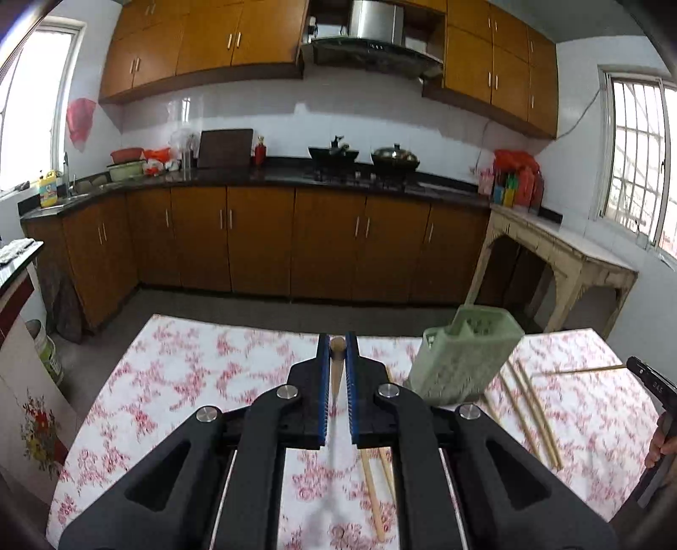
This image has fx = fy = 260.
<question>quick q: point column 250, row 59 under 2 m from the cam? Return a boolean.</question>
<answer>true</answer>
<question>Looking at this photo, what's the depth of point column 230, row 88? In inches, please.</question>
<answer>Approximately 57.8 in.</answer>
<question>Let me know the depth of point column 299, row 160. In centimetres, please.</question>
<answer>176.1 cm, roughly.</answer>
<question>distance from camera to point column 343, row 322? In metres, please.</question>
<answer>About 1.539 m from the camera.</answer>
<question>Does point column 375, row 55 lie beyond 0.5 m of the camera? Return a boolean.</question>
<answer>true</answer>
